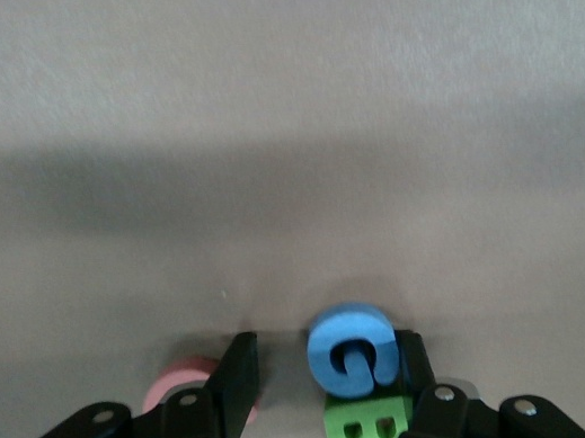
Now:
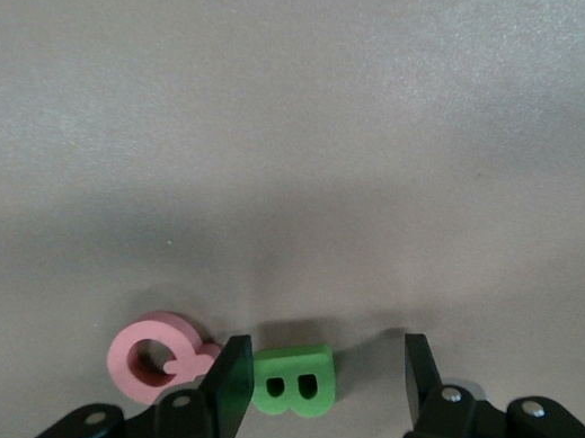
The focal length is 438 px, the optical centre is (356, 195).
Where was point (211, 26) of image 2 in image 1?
[301, 76]
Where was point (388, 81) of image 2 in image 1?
[476, 159]
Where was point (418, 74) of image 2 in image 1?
[508, 157]
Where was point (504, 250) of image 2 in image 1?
[560, 338]
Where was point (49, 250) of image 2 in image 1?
[90, 284]
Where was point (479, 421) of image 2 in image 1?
on the gripper
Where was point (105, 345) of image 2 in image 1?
[138, 385]
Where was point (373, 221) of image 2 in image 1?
[437, 295]
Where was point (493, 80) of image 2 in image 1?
[580, 172]
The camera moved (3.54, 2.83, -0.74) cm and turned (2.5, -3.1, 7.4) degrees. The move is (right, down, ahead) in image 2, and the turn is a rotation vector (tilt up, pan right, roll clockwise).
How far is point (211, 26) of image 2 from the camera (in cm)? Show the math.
Match in image 1: (301, 76)
Lens distortion: small
With the camera's turn undone = (301, 76) rotated by (-2.5, 3.1, -7.4) degrees = (312, 103)
Disparity in x = 312 - 211 = 101 px
Pixels from centre = 312 - 356 = -44 px
Depth = (focal length * move right - pixels from centre * move ahead) / disparity = (438 * 3.54 - (-44) * (-0.74)) / 101 = (1550.52 - 32.56) / 101 = 1517.96 / 101 = 15.0 cm
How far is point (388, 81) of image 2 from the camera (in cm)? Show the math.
Match in image 1: (476, 159)
Lens distortion: small
With the camera's turn undone = (476, 159) rotated by (-2.5, 3.1, -7.4) degrees = (497, 161)
Disparity in x = 497 - 388 = 109 px
Pixels from centre = 497 - 356 = 141 px
Depth = (focal length * move right - pixels from centre * move ahead) / disparity = (438 * 3.54 - 141 * (-0.74)) / 109 = (1550.52 - (-104.34)) / 109 = 1654.86 / 109 = 15.2 cm
